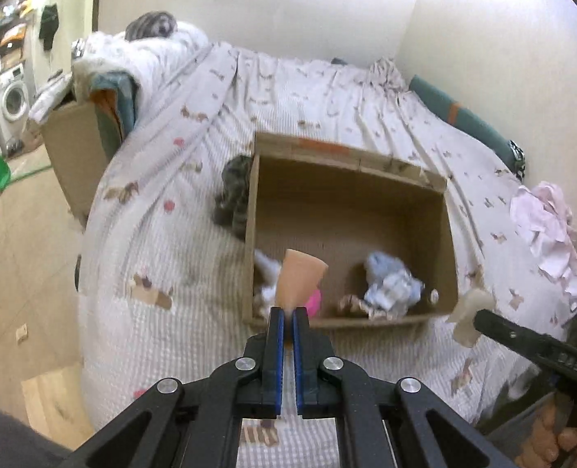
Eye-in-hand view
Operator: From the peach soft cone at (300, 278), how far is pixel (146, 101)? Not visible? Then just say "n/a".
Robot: 57.7 cm.
